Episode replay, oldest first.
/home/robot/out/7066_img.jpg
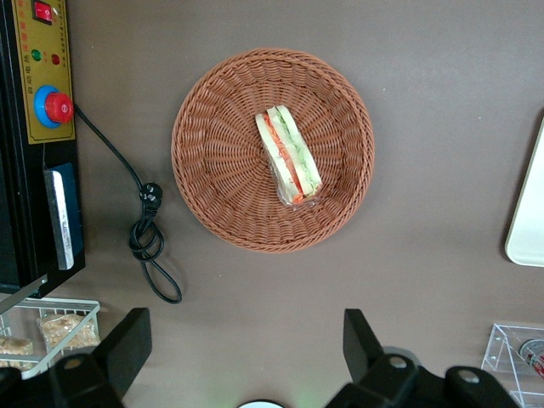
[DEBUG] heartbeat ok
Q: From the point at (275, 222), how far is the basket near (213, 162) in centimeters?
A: 13.8 cm
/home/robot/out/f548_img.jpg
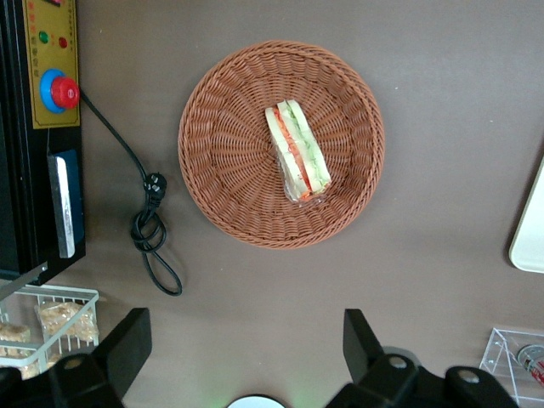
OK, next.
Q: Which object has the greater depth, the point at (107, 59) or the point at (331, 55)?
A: the point at (107, 59)
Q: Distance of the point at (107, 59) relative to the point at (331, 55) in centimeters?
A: 33.6 cm
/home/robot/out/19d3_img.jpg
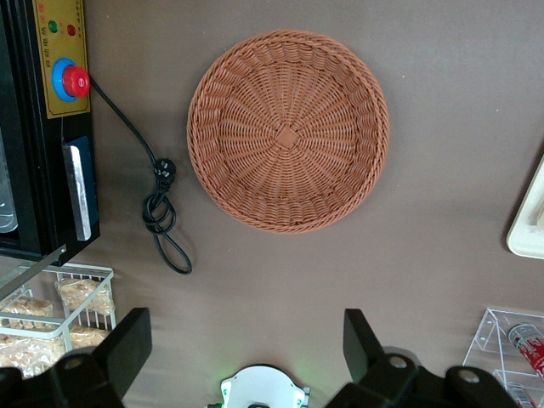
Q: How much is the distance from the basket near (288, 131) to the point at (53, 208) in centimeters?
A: 36.3 cm
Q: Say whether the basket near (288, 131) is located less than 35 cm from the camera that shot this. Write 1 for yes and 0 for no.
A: 0
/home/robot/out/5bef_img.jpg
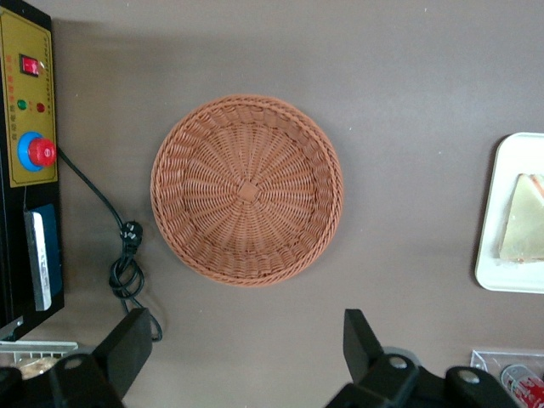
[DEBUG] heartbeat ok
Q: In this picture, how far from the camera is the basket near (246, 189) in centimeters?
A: 53.7 cm
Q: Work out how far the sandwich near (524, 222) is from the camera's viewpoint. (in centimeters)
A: 53.8 cm
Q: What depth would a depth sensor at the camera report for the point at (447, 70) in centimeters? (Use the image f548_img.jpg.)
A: 47.1 cm
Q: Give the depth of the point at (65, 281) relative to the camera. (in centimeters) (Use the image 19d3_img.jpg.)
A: 63.8 cm
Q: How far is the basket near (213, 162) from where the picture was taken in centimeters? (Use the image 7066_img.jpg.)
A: 52.4 cm
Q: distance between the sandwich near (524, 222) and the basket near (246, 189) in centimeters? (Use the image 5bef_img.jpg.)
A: 45.8 cm
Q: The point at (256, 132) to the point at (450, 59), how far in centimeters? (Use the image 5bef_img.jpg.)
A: 32.0 cm
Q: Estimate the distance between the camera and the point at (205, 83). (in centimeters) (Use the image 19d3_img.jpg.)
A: 46.1 cm
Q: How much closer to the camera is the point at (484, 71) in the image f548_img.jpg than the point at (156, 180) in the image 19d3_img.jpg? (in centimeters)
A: 8.6 cm
